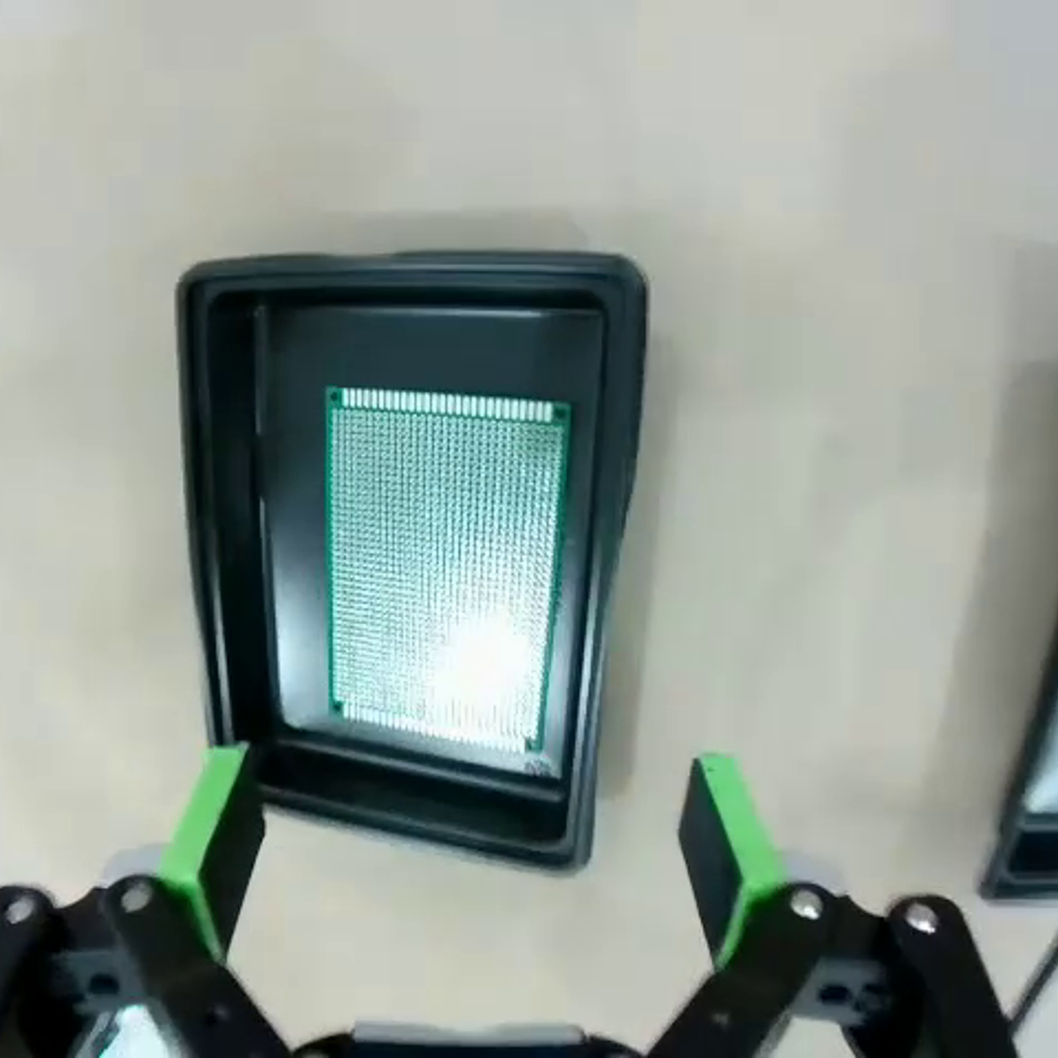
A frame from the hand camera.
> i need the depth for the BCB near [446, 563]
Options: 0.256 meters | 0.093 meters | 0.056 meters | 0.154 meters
0.256 meters
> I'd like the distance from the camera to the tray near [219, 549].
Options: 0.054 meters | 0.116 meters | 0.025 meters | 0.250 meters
0.250 meters
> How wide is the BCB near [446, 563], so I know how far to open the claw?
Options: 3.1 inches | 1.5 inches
3.1 inches
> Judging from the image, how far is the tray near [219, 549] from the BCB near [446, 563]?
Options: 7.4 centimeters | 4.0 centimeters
7.4 centimeters
